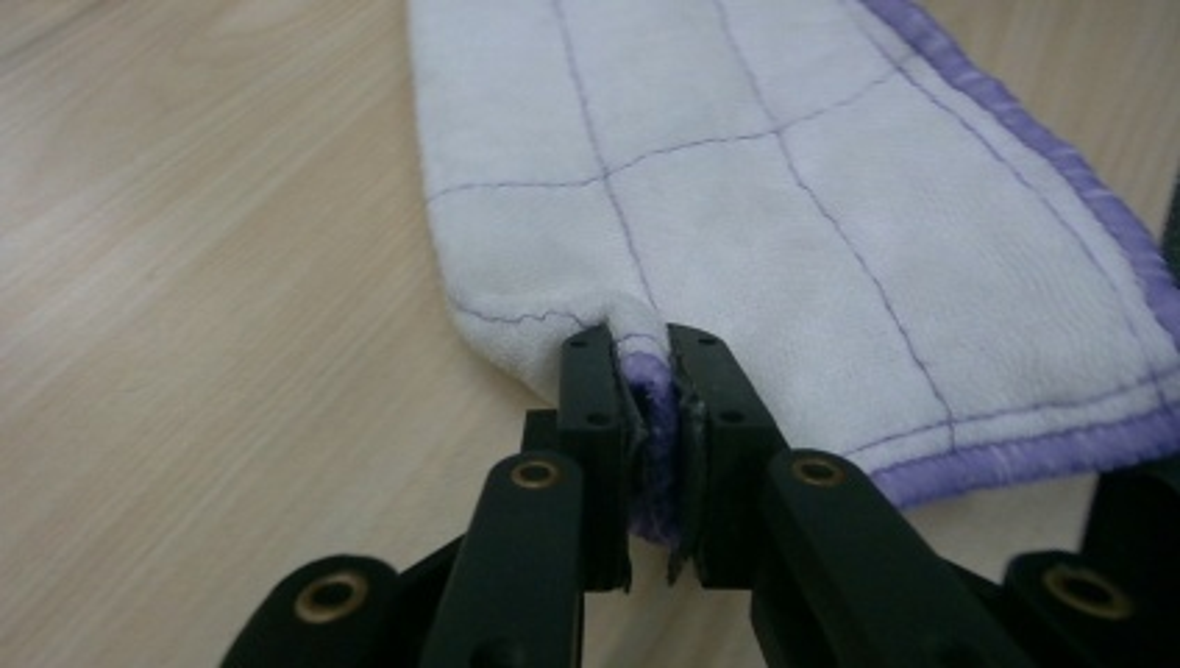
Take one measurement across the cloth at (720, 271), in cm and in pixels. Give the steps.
Real span ≈ 13.5 cm
Endpoints: (443, 271), (1164, 271)
Apparent span = 1164 - 443 = 721 px
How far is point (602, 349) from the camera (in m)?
0.09
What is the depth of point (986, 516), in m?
0.09
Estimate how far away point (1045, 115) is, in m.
0.16
